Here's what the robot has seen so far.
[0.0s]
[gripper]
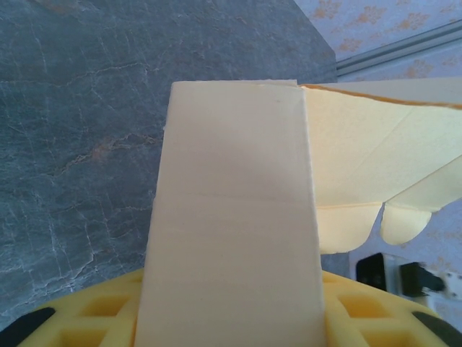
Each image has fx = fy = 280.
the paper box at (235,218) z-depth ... 0.07 metres
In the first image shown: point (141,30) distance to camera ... 0.24 metres
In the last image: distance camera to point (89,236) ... 0.19 metres
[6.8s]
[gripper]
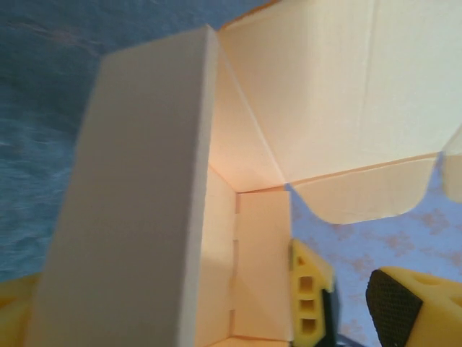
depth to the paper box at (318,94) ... 0.13 metres
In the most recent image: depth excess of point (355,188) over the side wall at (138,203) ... 0.13 metres
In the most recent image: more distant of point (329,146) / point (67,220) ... point (329,146)
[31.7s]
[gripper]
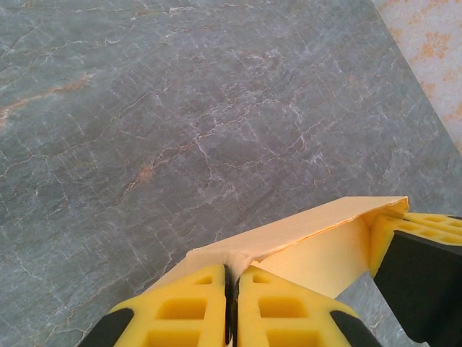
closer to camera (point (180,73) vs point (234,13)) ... point (180,73)
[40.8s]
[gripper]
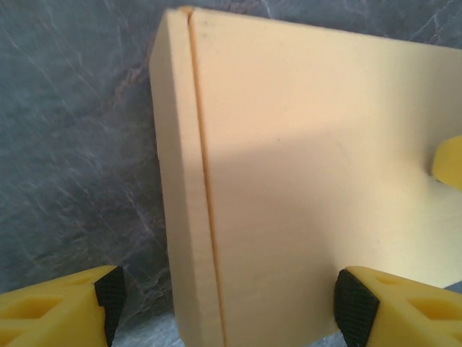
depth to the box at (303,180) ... 0.09 metres
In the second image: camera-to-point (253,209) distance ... 0.21 metres
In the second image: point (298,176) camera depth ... 0.20 metres
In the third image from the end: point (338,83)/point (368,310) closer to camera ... point (338,83)
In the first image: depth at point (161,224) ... 0.07 metres
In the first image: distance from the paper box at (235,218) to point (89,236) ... 0.16 metres
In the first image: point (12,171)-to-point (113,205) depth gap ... 0.05 metres
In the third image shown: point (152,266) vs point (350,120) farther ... point (350,120)
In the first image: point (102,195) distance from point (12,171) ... 0.06 metres
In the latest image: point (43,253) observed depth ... 0.10 metres
